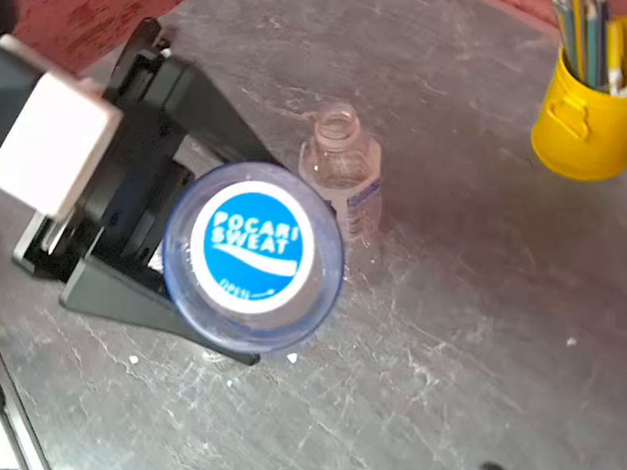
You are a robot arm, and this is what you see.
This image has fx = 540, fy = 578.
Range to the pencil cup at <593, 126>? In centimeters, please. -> 51.4 centimeters
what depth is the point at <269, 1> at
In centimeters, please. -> 76.0 centimeters
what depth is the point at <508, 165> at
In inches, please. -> 23.4 inches
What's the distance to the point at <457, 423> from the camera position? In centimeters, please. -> 48.2 centimeters
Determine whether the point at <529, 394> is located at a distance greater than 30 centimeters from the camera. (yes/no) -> yes
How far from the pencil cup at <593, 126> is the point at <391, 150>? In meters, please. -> 0.192 meters
